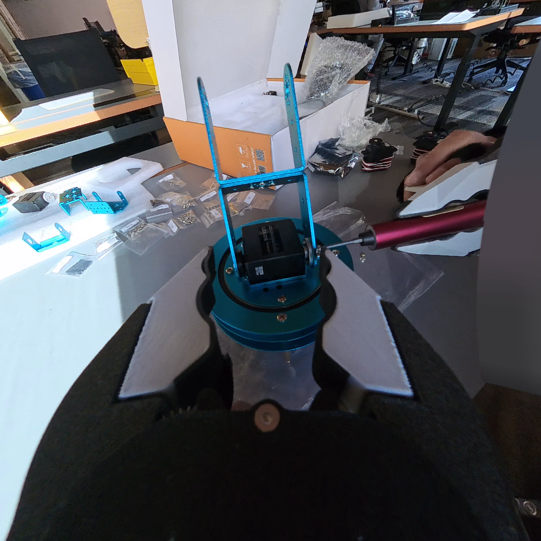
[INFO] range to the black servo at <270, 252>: 0.152 metres
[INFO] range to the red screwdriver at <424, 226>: 0.162 metres
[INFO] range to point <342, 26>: 2.080 metres
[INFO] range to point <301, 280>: 0.157 metres
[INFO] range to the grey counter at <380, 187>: 0.363 metres
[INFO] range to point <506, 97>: 2.567 metres
